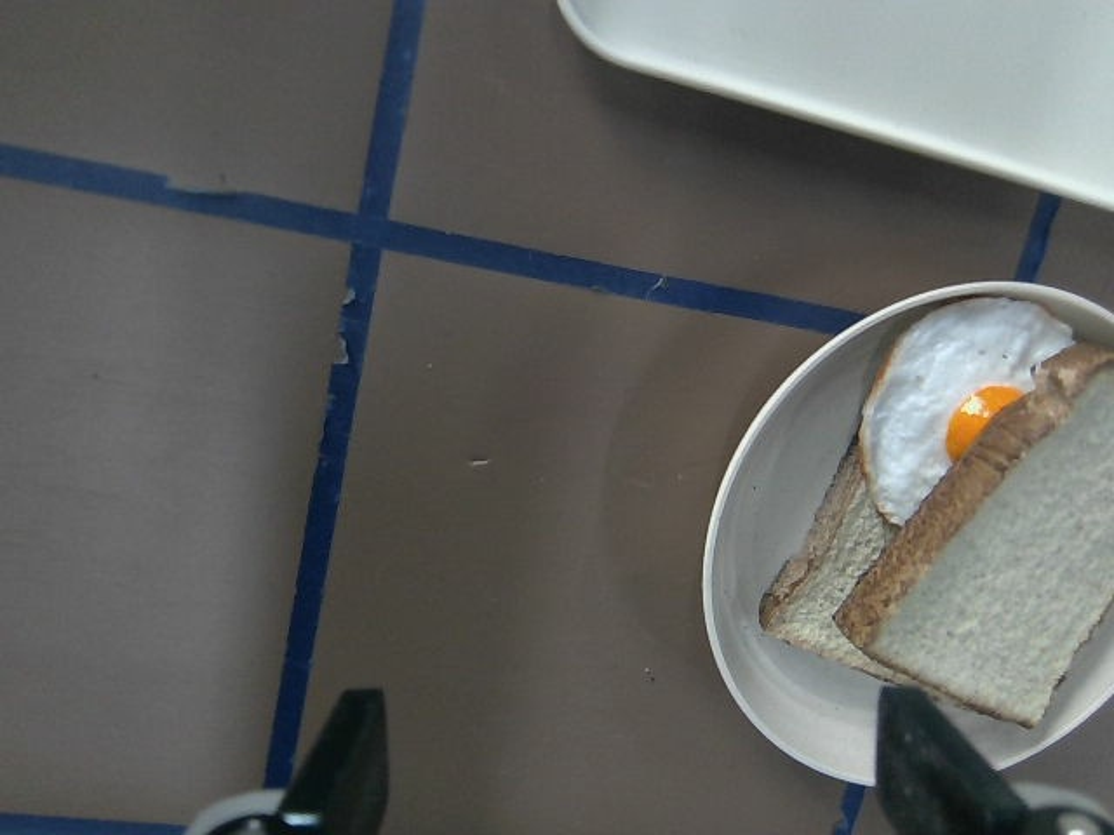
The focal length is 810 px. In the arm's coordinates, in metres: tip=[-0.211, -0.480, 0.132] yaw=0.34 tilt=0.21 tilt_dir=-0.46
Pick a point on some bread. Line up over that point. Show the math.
Bread: pixel (984, 595)
Going straight down, the gripper lands at: (539, 482)
Offset right in the picture ≈ 0.149 m
Offset up in the picture ≈ -0.034 m
Picture right, in the arm's axes = (cos(yaw), sin(yaw)) = (cos(0.34), sin(0.34)) = (0.943, 0.333)
Picture up, in the arm's axes = (-sin(yaw), cos(yaw)) = (-0.333, 0.943)
Move = offset right × picture right + offset up × picture up = 0.149 × (0.943, 0.333) + (-0.034) × (-0.333, 0.943) = (0.152, 0.018) m
Goal = tip + move = (-0.211, -0.480) + (0.152, 0.018) = (-0.059, -0.462) m
Distance to move = √(0.152² + 0.018²) = 0.153 m
Already lined up (within 0.02 m)? 0.153 ≥ 0.02, so no
